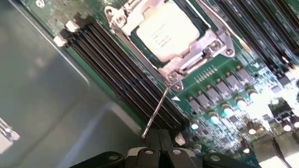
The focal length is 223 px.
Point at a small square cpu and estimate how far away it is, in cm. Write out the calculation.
Pixel: (164, 34)
Edge pixels: (149, 49), (186, 15)
Span in pixels = √((186 − 149)² + (49 − 15)²) = 50 px
Real span ≈ 4.1 cm
Depth = focal length × real span / span in pixels = 223 × 4.1 / 50 = 18.3 cm
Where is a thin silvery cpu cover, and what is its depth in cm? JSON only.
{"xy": [187, 61], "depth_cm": 19.1}
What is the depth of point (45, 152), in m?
0.149
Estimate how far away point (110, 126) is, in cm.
21.5
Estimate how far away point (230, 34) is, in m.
0.180
